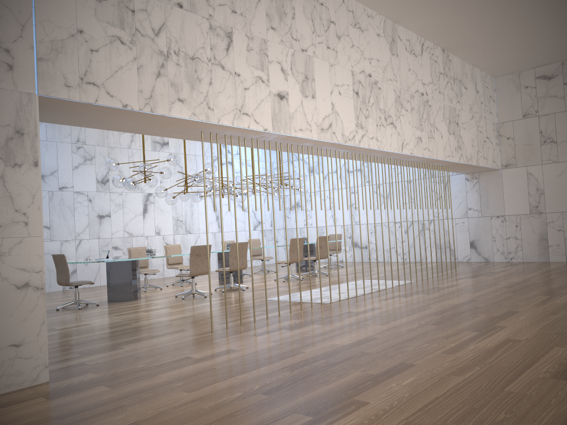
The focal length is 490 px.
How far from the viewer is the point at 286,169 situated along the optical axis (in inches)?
725

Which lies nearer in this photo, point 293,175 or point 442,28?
point 293,175

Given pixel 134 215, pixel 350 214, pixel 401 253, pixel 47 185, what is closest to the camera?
pixel 47 185

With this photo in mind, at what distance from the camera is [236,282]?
37.8ft

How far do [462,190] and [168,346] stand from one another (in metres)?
10.9

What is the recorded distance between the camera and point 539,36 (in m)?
10.5

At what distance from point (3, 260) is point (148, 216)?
33.9 feet

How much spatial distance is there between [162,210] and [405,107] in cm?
812

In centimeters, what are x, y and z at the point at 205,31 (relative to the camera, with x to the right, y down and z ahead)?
(-92, -214, 580)

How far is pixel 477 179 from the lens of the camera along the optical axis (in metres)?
13.7

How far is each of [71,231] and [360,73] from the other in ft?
27.6

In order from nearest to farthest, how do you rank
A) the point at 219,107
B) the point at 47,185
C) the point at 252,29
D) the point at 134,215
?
the point at 219,107, the point at 252,29, the point at 47,185, the point at 134,215

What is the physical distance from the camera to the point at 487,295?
7577 mm

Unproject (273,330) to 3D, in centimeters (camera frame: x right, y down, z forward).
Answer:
(-12, 141, 584)

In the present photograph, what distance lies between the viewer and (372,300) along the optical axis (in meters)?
7.79

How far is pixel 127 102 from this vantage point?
16.3ft

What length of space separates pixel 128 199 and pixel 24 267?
9.92 m

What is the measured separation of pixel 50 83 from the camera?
4.40 m

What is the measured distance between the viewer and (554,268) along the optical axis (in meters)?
11.0

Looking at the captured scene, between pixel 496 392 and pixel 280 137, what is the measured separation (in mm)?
4528

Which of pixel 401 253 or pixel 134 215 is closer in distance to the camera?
pixel 134 215

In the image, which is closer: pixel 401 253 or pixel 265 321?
pixel 265 321

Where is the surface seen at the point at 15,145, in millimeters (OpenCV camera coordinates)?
(-2263, -569, 4151)
